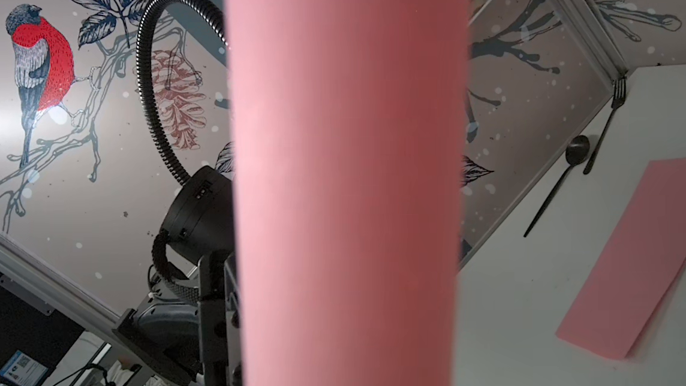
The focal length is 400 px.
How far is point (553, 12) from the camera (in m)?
0.817
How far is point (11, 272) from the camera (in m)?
0.680
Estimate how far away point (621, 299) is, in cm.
51.3
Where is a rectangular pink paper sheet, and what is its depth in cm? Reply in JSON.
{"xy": [659, 226], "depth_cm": 53.9}
